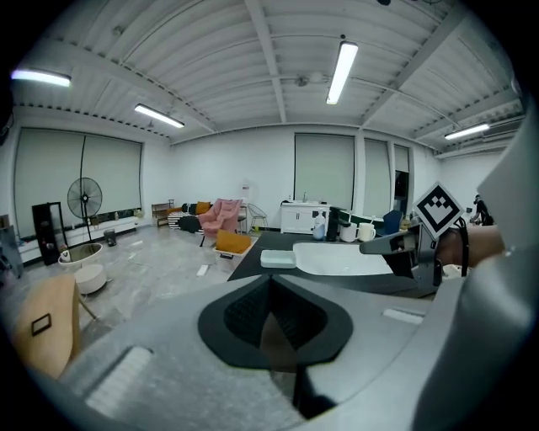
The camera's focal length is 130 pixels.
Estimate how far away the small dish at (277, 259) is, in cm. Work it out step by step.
True size ≈ 11.9 cm
Opposite edges: (260, 259), (295, 259)
Size in pixels = 295 − 260 = 35 px
Distance from the camera = focal length × true size ÷ size in pixels = 130 × 11.9 ÷ 35 = 44.2 cm
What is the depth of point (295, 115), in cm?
256.1
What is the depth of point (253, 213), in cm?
304.4
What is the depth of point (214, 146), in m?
3.234
